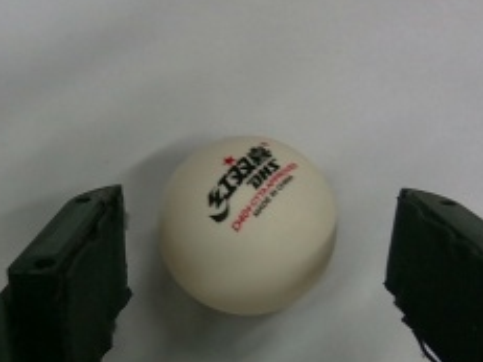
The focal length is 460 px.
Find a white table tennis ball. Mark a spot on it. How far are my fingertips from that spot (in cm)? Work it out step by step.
Where the fingertips would meet: at (256, 235), depth: about 11.4 cm
White table tennis ball: at (249, 210), depth: about 8.4 cm
Forward = object depth - fingertip depth = 8.4 - 11.4 = -3.0 cm
Right of the fingertips: about -0.4 cm
Down from the fingertips: about -0.7 cm
Total distance = sqrt(forward^2 + right^2 + down^2) = sqrt((-3.0)^2 + (-0.4)^2 + (-0.7)^2) = 3.1 cm
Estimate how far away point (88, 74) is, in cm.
12.3
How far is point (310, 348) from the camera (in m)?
0.120
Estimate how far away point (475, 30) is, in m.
0.137
